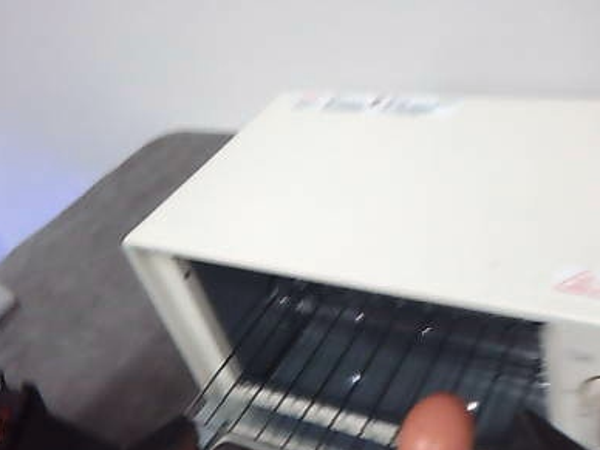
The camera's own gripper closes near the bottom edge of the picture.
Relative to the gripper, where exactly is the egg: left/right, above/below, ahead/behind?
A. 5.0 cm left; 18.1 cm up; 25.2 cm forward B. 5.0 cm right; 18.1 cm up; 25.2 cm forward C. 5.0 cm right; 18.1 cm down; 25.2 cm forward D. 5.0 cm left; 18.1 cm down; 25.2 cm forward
C.

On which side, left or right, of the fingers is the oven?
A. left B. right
B.

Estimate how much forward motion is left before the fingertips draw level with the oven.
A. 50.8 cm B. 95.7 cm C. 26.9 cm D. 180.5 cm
C.

